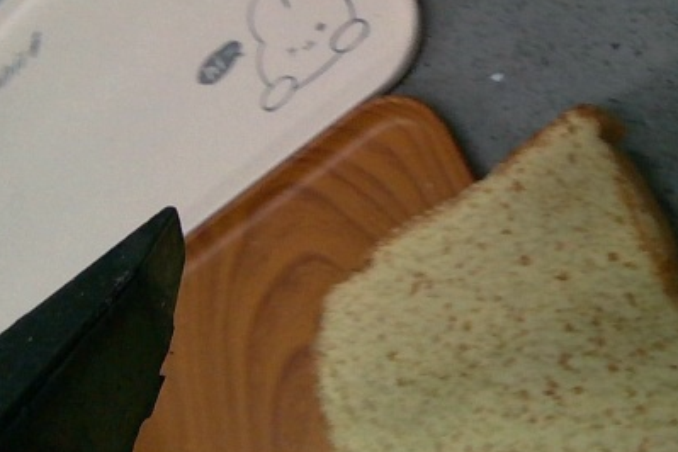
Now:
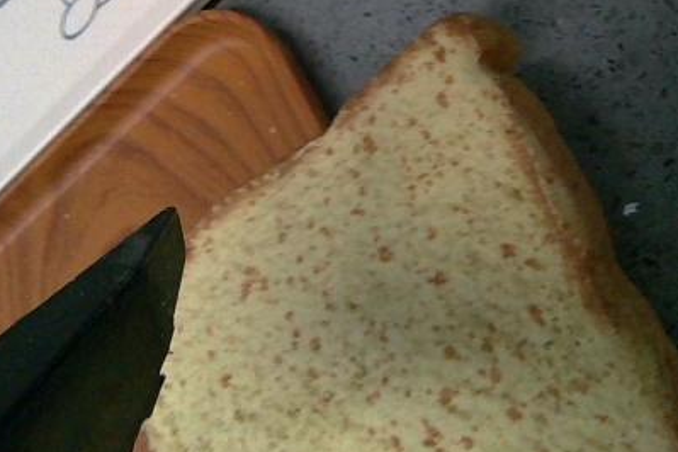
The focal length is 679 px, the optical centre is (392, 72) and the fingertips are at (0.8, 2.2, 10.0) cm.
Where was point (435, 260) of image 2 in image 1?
[561, 264]
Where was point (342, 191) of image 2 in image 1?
[495, 217]
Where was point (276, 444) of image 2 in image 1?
[429, 401]
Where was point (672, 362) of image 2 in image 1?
out of view
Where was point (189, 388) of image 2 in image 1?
[360, 363]
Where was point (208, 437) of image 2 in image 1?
[372, 399]
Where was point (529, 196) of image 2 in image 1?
[628, 220]
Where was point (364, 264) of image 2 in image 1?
[508, 268]
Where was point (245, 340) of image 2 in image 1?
[410, 325]
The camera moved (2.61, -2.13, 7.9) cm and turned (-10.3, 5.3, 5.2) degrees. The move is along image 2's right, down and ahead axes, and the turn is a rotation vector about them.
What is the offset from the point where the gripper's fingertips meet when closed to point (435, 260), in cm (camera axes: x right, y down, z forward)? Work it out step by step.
Same point in image 1: (561, 264)
Lens distortion: small
Corrected for the turn = (561, 264) rotated by (10.3, -5.3, -5.2) degrees = (502, 123)
Disparity in y = 123 - 260 = -137 px
Pixels from centre = 123 - 72 = 51 px
Depth = (focal length · move down - pixels from centre · move ahead) / disparity = (679 · (-2.13) - 51 · 7.9) / (-137) = (-1446.27 - 402.9) / (-137) = -1849.17 / (-137) = 13.5 cm
Right of the camera = (x - centre x) · depth / focal length = (435 - 392) · 13.5 / 679 = 0.9 cm
Down from the camera = (y - centre y) · depth / focal length = (260 - 72) · 13.5 / 679 = 3.7 cm
From the fingertips = (right, down, depth) - fingertips = (0.9, 3.7, 13.5) - (0.8, 2.2, 10.0) = (0.1, 1.5, 3.5) cm
Would closing now pinch that exact spot? no
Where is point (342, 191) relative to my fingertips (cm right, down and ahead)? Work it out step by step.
Same point in image 1: (495, 217)
Lens distortion: small
Corrected for the turn = (495, 217) rotated by (10.3, -5.3, -5.2) degrees = (437, 85)
Disparity in y = 85 - 191 = -106 px
Pixels from centre = 85 - 72 = 13 px
Depth = (focal length · move down - pixels from centre · move ahead) / disparity = (679 · (-2.13) - 13 · 7.9) / (-106) = (-1446.27 - 102.7) / (-106) = -1548.97 / (-106) = 14.6 cm
Right of the camera = (x - centre x) · depth / focal length = (342 - 392) · 14.6 / 679 = -1.1 cm
Down from the camera = (y - centre y) · depth / focal length = (191 - 72) · 14.6 / 679 = 2.6 cm
From the fingertips = (right, down, depth) - fingertips = (-1.1, 2.6, 14.6) - (0.8, 2.2, 10.0) = (-1.9, 0.4, 4.6) cm
Would closing now pinch that exact spot? no
